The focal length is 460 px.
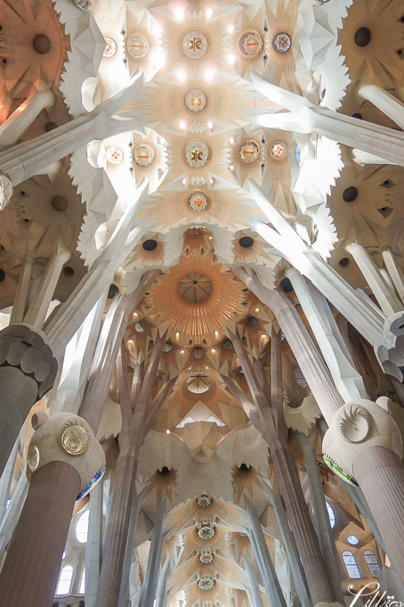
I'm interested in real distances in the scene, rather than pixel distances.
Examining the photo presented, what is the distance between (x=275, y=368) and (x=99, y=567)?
7.72 metres

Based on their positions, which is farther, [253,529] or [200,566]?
[200,566]

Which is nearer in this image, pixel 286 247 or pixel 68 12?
pixel 68 12

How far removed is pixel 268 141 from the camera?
1309 cm

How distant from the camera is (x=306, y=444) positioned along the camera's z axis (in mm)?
14759

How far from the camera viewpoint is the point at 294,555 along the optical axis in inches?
474

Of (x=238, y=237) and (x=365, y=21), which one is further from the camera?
(x=238, y=237)

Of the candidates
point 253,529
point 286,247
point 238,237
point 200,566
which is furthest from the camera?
point 200,566

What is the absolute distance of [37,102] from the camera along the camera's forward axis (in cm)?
744

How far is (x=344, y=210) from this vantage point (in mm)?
9801

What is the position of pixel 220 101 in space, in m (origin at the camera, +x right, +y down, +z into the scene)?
(0.51, -5.63, 12.58)

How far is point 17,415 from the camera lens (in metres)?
5.87

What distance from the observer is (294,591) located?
50.4 ft

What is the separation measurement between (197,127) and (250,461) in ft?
39.5

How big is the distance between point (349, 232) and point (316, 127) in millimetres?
2347

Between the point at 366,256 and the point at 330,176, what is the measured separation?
1.88 m

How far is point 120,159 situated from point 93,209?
415 centimetres

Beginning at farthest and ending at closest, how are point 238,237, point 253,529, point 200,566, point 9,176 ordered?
1. point 200,566
2. point 253,529
3. point 238,237
4. point 9,176

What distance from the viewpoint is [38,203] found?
8.97 metres

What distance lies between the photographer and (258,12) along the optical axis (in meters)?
11.3

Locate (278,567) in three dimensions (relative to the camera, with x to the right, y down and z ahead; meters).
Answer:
(3.08, 10.51, 18.77)

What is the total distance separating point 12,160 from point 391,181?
736 centimetres

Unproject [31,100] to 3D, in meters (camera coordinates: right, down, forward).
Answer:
(-2.79, -3.32, 7.39)
